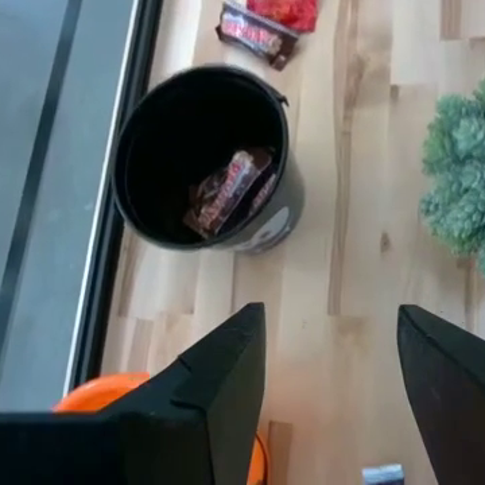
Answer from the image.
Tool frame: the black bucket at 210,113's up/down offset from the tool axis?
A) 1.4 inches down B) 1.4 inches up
B
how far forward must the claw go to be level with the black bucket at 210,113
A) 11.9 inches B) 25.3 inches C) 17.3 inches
A
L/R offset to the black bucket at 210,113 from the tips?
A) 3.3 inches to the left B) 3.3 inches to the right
A
